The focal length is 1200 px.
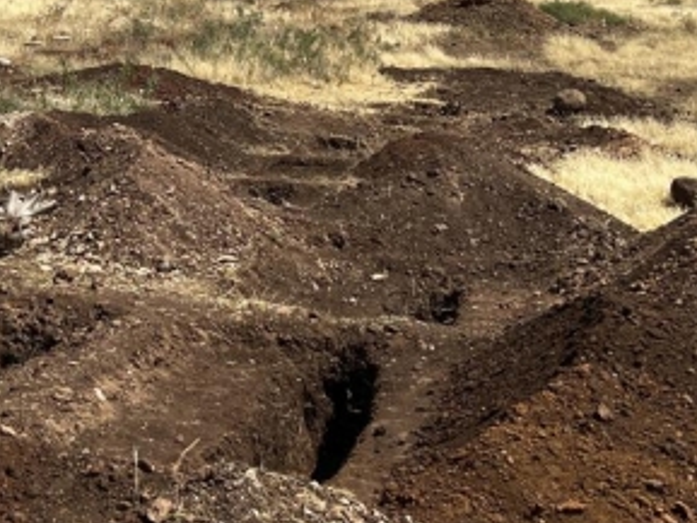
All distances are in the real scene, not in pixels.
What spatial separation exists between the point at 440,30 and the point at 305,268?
1324cm

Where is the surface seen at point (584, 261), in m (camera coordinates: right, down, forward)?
(1.48, 0.00, 8.17)

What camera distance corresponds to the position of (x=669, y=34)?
70.7 ft

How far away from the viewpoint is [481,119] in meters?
14.3

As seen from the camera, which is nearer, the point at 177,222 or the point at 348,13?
the point at 177,222

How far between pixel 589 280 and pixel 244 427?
3206 mm

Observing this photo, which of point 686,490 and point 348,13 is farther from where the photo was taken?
point 348,13

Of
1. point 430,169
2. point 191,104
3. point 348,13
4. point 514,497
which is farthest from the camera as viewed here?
point 348,13

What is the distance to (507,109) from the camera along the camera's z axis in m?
15.2

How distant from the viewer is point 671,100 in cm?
1633

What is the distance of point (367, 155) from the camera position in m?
11.6

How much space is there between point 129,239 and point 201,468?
10.8 feet

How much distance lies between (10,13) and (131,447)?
16.2m

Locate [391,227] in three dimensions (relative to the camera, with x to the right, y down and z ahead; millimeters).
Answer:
(285, -239, 8660)

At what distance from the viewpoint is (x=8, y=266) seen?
22.6 ft

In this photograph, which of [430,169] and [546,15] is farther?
[546,15]

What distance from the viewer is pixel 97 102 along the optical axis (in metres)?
11.9

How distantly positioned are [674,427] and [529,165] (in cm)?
732

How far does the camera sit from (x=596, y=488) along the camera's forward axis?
13.9 feet

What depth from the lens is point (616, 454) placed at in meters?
4.39

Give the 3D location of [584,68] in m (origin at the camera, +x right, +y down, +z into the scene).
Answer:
(3.43, -2.89, 18.88)

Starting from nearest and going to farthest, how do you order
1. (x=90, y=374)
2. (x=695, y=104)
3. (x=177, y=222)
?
(x=90, y=374) < (x=177, y=222) < (x=695, y=104)

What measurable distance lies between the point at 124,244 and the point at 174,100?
5.83 m
